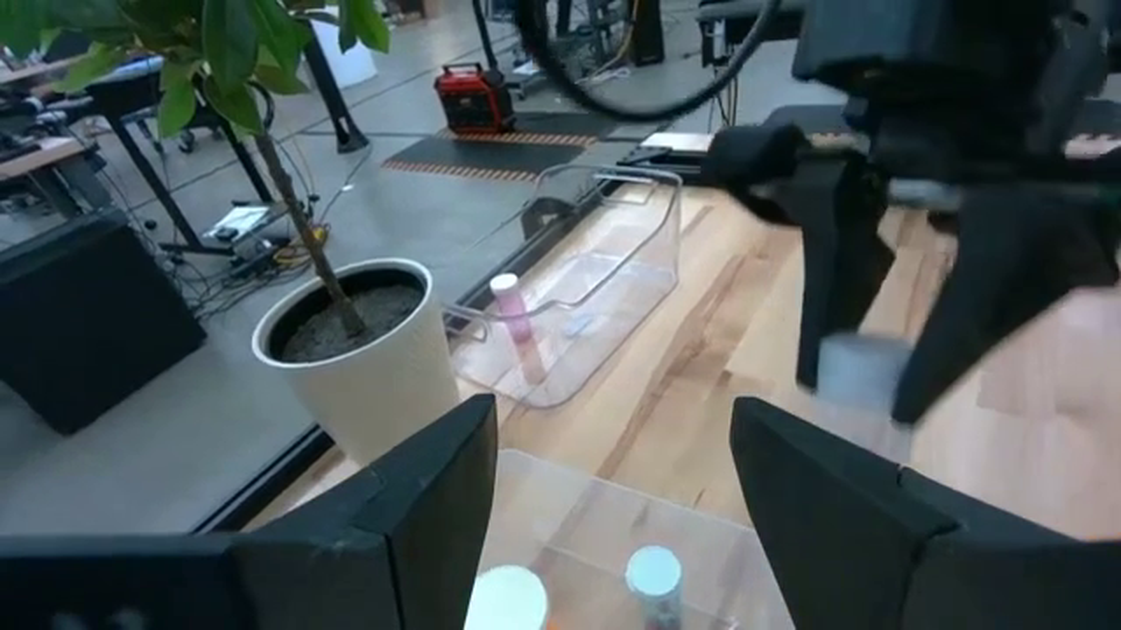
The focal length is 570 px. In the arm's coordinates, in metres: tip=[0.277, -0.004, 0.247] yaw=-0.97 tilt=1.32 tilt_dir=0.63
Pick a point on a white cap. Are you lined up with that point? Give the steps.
White cap: at (655, 566)
Where the gripper would land if it went straight down: below the picture
Offset right in the picture ≈ 0.013 m
Offset up in the picture ≈ 0.082 m
Picture right, in the arm's axes = (cos(yaw), sin(yaw)) = (cos(-0.97), sin(-0.97)) = (0.565, -0.825)
Picture up, in the arm's axes = (-sin(yaw), cos(yaw)) = (0.825, 0.565)
Move = offset right × picture right + offset up × picture up = 0.013 × (0.565, -0.825) + 0.082 × (0.825, 0.565) = (0.075, 0.036) m
Goal = tip + move = (0.277, -0.004) + (0.075, 0.036) = (0.352, 0.032) m
Distance to move = √(0.075² + 0.036²) = 0.083 m
Lined up (within 0.02 m)? 0.083 ≥ 0.02, so no
